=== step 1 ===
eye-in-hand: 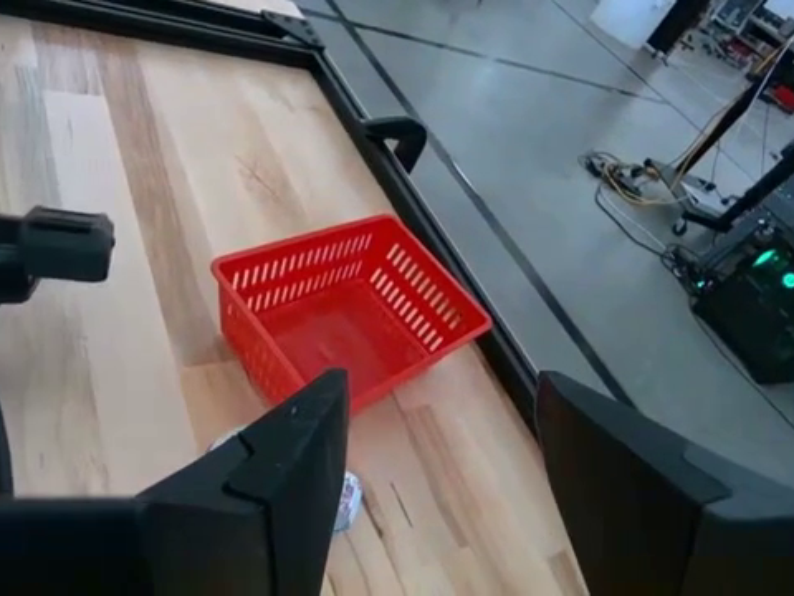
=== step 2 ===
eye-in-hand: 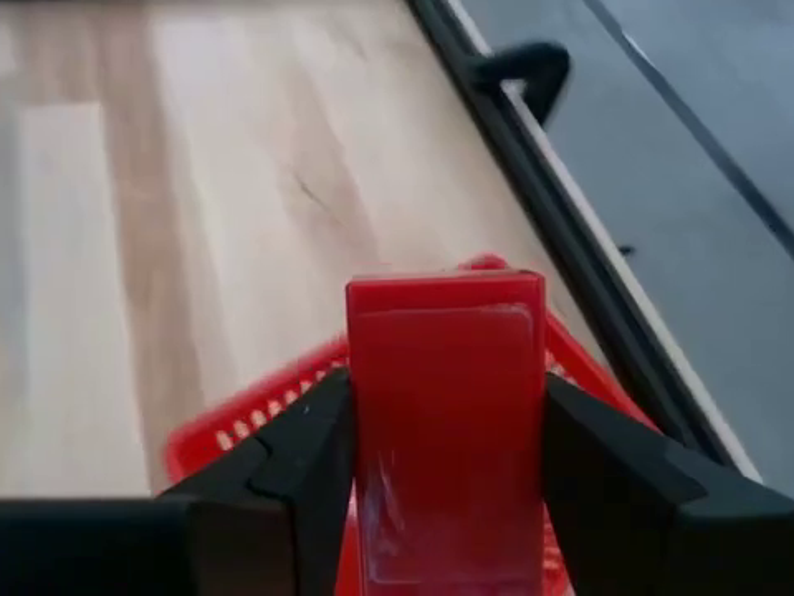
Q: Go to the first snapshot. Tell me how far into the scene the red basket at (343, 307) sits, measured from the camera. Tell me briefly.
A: Roughly 0.393 m.
